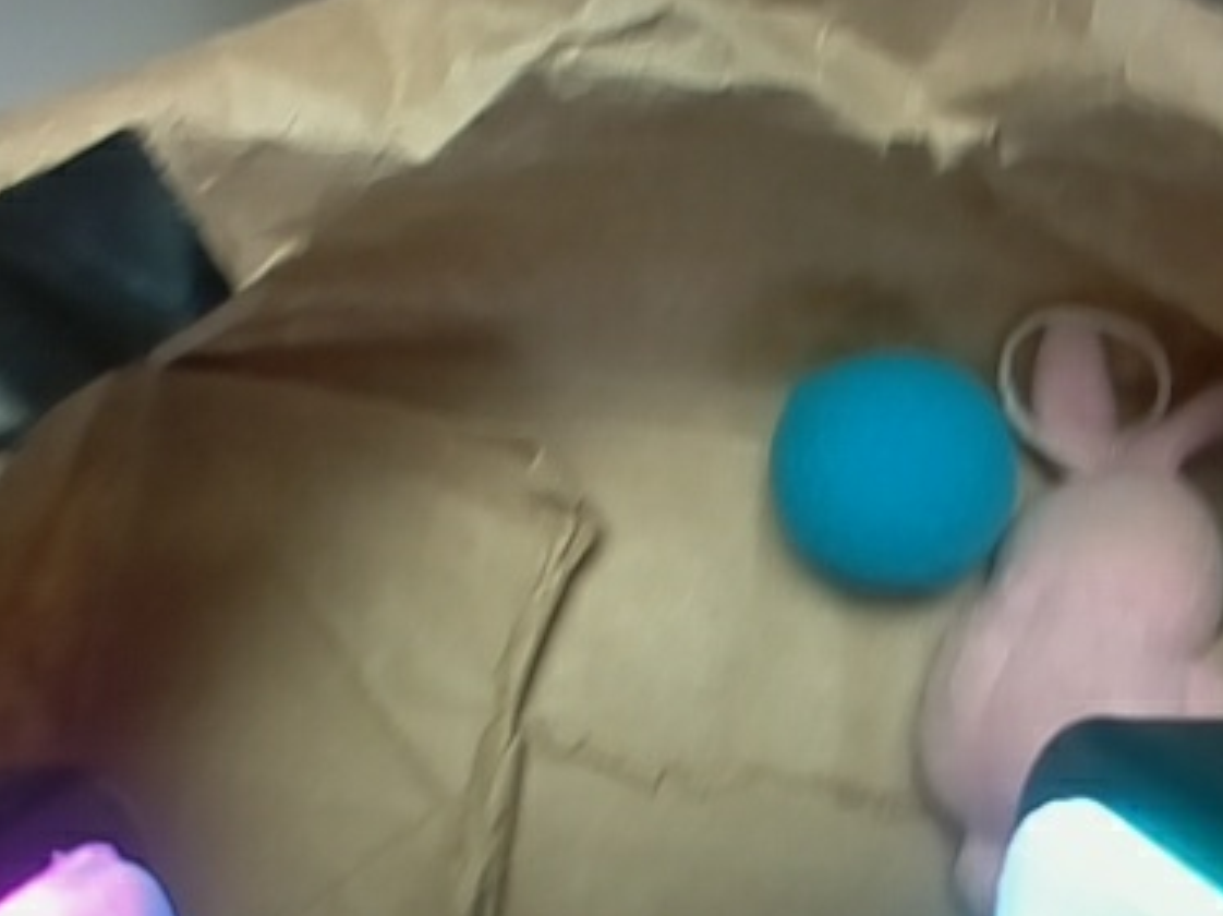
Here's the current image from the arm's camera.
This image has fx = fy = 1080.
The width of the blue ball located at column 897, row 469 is 4 centimetres.
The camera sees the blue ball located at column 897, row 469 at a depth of 17 centimetres.
